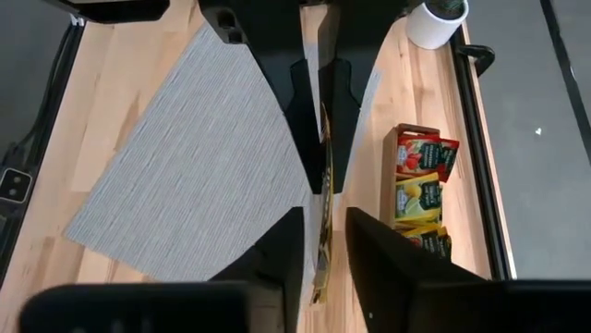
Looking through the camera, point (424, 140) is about 47 cm away.
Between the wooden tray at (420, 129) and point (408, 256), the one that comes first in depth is point (408, 256).
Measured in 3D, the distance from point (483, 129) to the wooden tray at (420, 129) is 16 cm.
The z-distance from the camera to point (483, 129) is 55 cm.
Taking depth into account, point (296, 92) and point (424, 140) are 41 cm apart.
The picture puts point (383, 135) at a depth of 54 cm.
